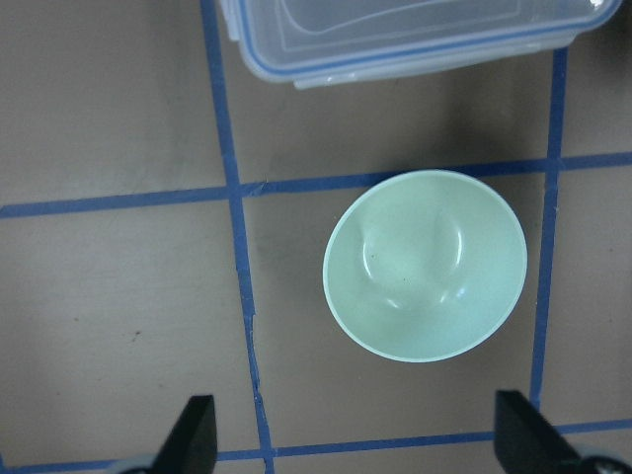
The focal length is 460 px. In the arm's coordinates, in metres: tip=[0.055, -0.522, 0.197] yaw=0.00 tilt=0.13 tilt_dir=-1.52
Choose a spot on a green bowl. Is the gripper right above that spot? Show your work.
Green bowl: at (425, 265)
Where the gripper would land: (334, 267)
Error right in the picture ≈ 0.073 m
Error up in the picture ≈ -0.013 m
Picture right, in the arm's axes = (cos(yaw), sin(yaw)) = (cos(0.00), sin(0.00)) = (1.000, 0.000)
Picture up, in the arm's axes = (-sin(yaw), cos(yaw)) = (0.000, 1.000)
Move = error right · picture right + error up · picture up = 0.073 · (1.000, 0.000) + (-0.013) · (0.000, 1.000) = (0.073, -0.013) m
Target = tip + move = (0.055, -0.522) + (0.073, -0.013) = (0.128, -0.535) m
Distance to move = √(0.073² + (-0.013)²) = 0.074 m
Lined up (within 0.02 m)? 0.074 ≥ 0.02, so no
